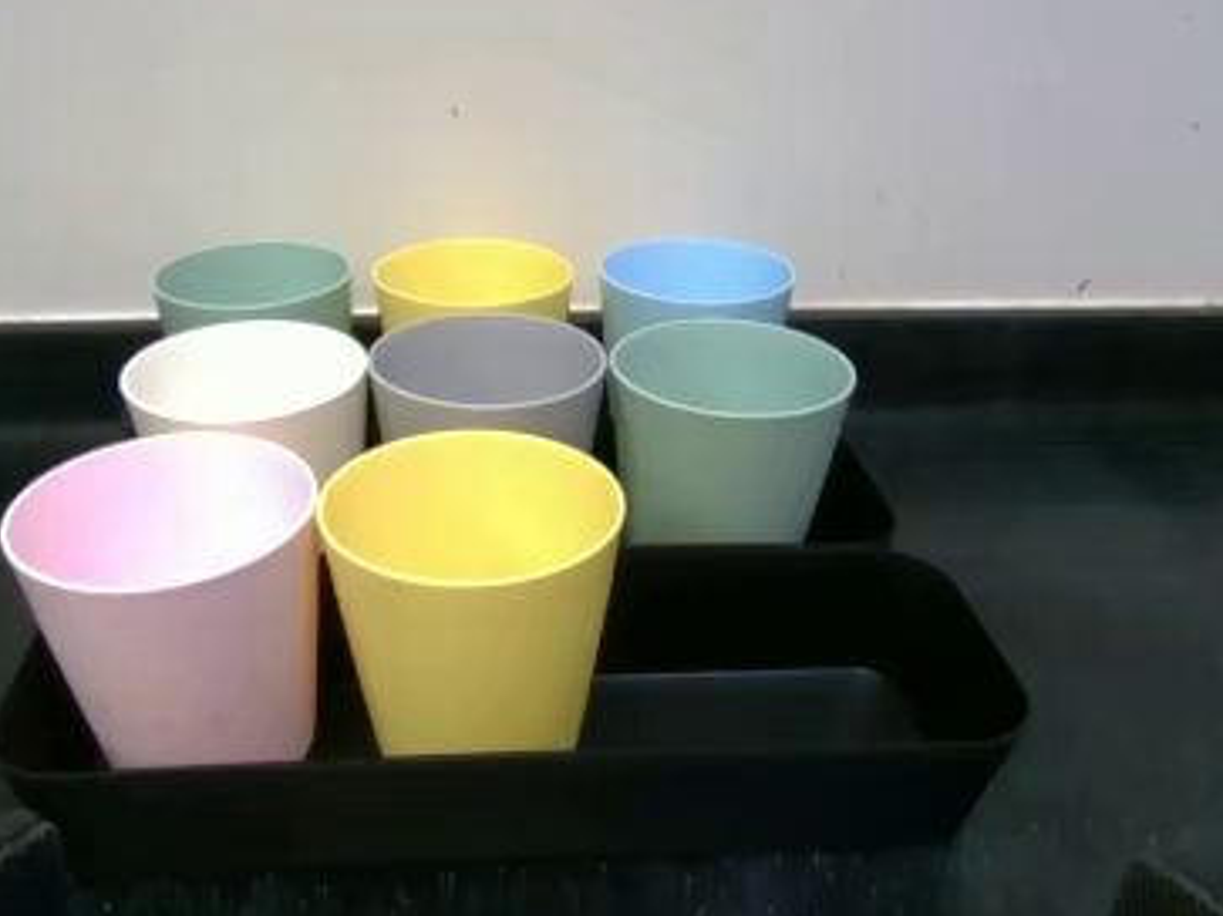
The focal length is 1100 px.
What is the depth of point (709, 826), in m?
0.272
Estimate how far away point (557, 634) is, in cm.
24.9
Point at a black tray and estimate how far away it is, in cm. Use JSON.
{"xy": [803, 718], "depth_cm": 32.8}
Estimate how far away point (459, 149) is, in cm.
44.2
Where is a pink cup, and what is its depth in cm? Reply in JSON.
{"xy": [160, 530], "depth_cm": 28.9}
